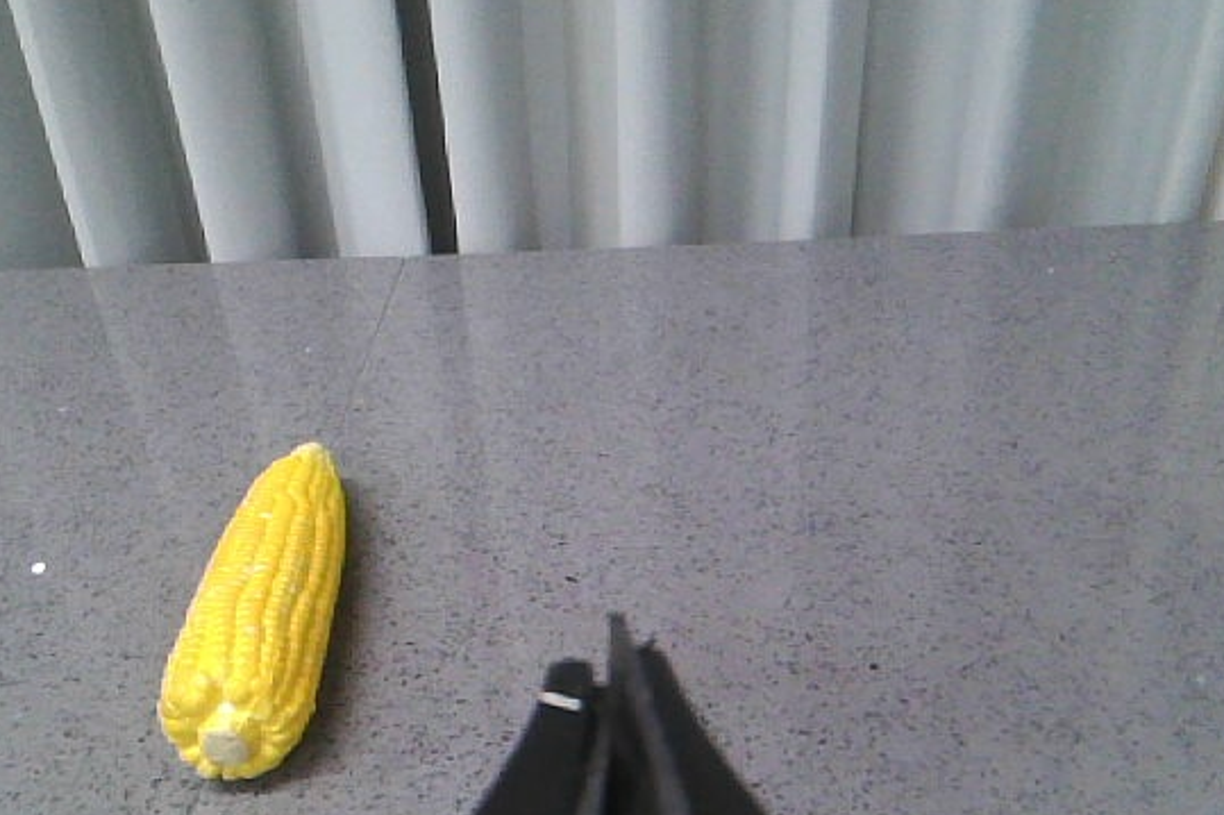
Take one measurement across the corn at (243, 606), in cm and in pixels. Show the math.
True size ≈ 4.7 cm
Opposite edges: (195, 597), (329, 624)
Apparent size = √((329 − 195)² + (624 − 597)²) = 137 px
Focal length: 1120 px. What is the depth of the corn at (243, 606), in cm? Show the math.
Depth = focal length × true size / apparent size = 1120 × 4.7 / 137 = 38.4 cm
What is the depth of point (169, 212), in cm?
78.8
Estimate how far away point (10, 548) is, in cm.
49.7
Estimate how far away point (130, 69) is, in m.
0.734
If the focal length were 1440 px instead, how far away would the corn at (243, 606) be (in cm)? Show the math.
Depth = focal length × true size / apparent size = 1440 × 4.7 / 137 = 49.4 cm
